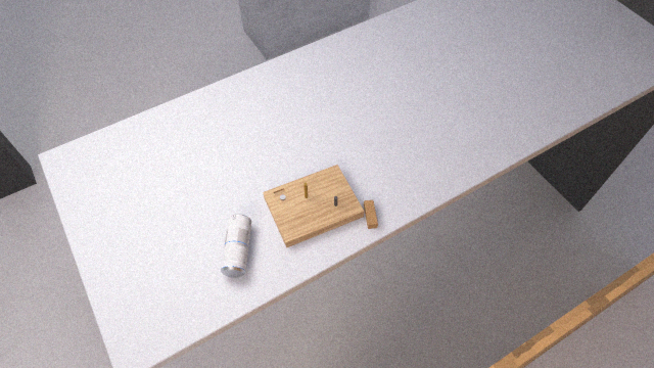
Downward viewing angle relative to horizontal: 57°
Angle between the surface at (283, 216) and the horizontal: 0°
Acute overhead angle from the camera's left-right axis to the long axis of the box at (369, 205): 83°
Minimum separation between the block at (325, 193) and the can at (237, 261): 5.0 cm
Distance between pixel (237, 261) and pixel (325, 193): 26.2 cm
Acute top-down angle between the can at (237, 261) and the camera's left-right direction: 88°
